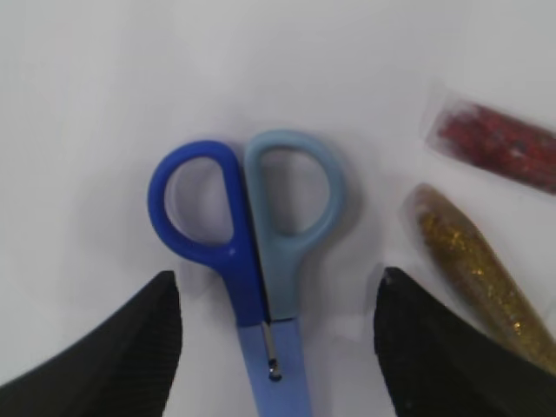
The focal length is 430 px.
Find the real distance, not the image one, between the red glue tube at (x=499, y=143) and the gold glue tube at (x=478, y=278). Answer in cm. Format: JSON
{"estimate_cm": 3.5}
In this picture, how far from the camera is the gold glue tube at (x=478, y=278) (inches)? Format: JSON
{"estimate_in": 4.4}
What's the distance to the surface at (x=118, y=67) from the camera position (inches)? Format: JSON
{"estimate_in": 4.5}
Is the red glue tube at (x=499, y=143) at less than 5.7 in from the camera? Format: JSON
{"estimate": true}
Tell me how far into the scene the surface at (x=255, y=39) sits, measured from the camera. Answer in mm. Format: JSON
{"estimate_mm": 109}
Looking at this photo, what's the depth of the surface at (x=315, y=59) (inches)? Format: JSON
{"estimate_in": 4.3}
